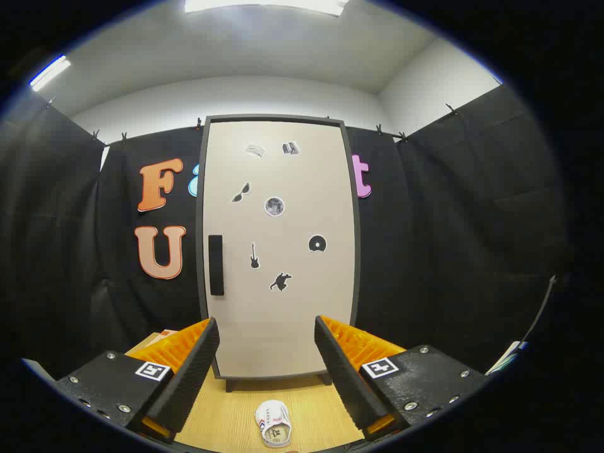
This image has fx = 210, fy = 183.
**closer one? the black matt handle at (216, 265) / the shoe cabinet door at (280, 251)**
The black matt handle sits closer.

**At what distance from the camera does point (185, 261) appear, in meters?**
About 0.790 m.

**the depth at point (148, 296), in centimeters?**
73.7 cm or so.

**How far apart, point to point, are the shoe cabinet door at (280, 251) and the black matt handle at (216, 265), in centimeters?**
I'd say 13.2 cm.

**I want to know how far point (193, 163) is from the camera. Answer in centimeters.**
I'd estimate 83.9 cm.

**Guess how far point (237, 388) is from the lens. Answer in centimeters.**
It's roughly 41.2 cm from the lens.

